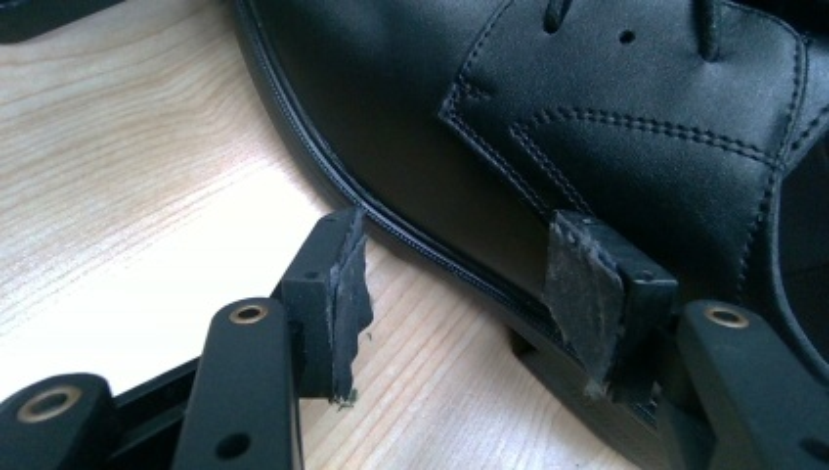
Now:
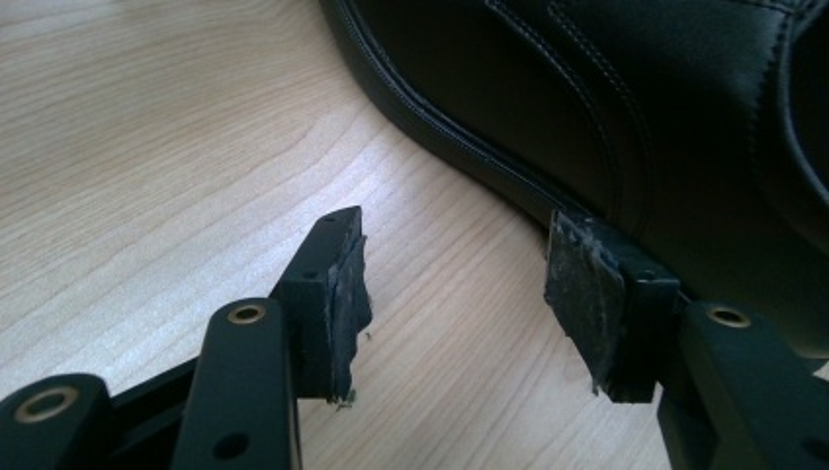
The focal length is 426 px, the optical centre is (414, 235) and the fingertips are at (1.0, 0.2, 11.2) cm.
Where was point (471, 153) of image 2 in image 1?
[433, 258]
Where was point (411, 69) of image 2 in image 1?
[362, 171]
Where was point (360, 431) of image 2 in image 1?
out of view
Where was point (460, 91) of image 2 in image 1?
[417, 197]
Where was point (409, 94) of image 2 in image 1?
[361, 195]
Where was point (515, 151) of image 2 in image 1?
[478, 261]
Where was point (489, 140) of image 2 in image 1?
[451, 246]
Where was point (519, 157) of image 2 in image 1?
[482, 267]
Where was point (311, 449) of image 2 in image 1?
out of view
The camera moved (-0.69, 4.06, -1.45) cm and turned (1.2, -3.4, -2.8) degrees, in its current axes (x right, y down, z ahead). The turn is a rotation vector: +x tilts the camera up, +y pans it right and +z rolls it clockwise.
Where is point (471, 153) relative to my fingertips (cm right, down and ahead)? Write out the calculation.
Same point in image 1: (433, 258)
Lens distortion: small
With the camera's turn undone = (433, 258) rotated by (-1.2, 3.4, 2.8) degrees = (457, 269)
Disparity in y = 269 - 153 = 116 px
Pixels from centre = 269 - 235 = 34 px
Depth = (focal length · move down - pixels from centre · move ahead) / disparity = (426 · 4.06 - 34 · (-1.45)) / 116 = (1729.56 - (-49.3)) / 116 = 1778.86 / 116 = 15.3 cm
Right of the camera = (x - centre x) · depth / focal length = (471 - 414) · 15.3 / 426 = 2.0 cm
Down from the camera = (y - centre y) · depth / focal length = (153 - 235) · 15.3 / 426 = -2.9 cm
Offset = (right, down, depth) - fingertips = (2.0, -2.9, 15.3) - (1.0, 0.2, 11.2) = (1.0, -3.1, 4.1) cm
Is that point where the fingertips would close? no
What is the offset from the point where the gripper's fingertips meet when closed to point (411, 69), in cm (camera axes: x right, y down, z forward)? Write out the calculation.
Same point in image 1: (362, 171)
Lens distortion: small
With the camera's turn undone = (362, 171) rotated by (-1.2, 3.4, 2.8) degrees = (391, 179)
Disparity in y = 179 - 69 = 110 px
Pixels from centre = 179 - 235 = -56 px
Depth = (focal length · move down - pixels from centre · move ahead) / disparity = (426 · 4.06 - (-56) · (-1.45)) / 110 = (1729.56 - 81.2) / 110 = 1648.36 / 110 = 15.0 cm
Right of the camera = (x - centre x) · depth / focal length = (411 - 414) · 15.0 / 426 = -0.1 cm
Down from the camera = (y - centre y) · depth / focal length = (69 - 235) · 15.0 / 426 = -5.8 cm
Offset = (right, down, depth) - fingertips = (-0.1, -5.8, 15.0) - (1.0, 0.2, 11.2) = (-1.1, -6.0, 3.8) cm
Is that point where the fingertips would close? no
